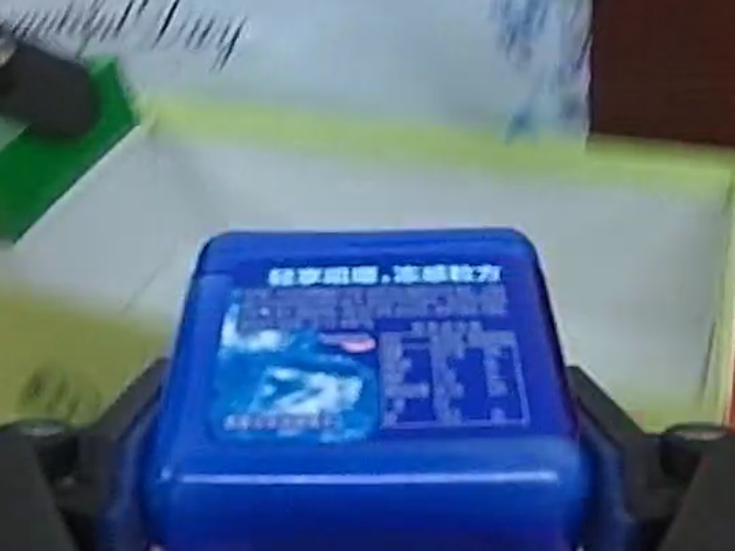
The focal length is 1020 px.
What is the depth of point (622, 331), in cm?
43.7
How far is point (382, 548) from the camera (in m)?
0.099
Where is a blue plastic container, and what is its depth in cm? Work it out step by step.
Location: (362, 442)
Edge pixels: (149, 450), (578, 445)
Span in the image = sqrt((578 - 149)^2 + (450 - 445)^2) = 429 px
Real span ≈ 4.5 cm
Depth = focal length * real span / span in the image = 1020 * 4.5 / 429 = 10.7 cm
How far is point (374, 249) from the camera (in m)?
0.134
